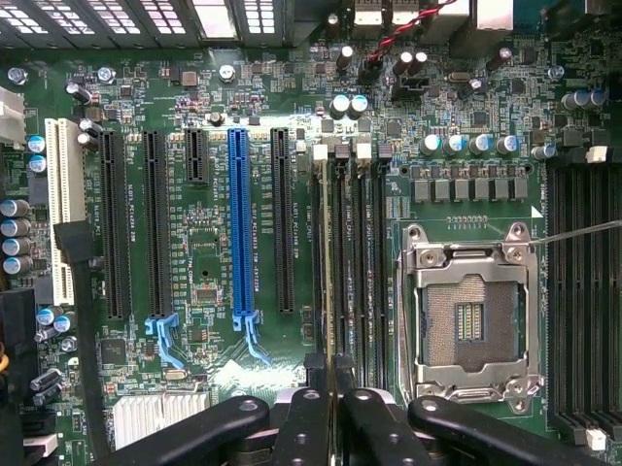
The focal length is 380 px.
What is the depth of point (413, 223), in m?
0.197
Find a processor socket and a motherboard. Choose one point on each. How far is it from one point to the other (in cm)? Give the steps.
Processor socket: pixel (467, 319), depth ≈ 19.8 cm
Motherboard: pixel (286, 204), depth ≈ 19.0 cm
Difference across the image ≈ 11.1 cm
Depth difference = 19.8 - 19.0 = 0.8 cm
Straight-line distance = √(difference across the image² + depth difference²) = √(11.1² + 0.8²) = 11.1 cm
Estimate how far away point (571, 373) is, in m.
0.201
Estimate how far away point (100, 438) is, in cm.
18.6
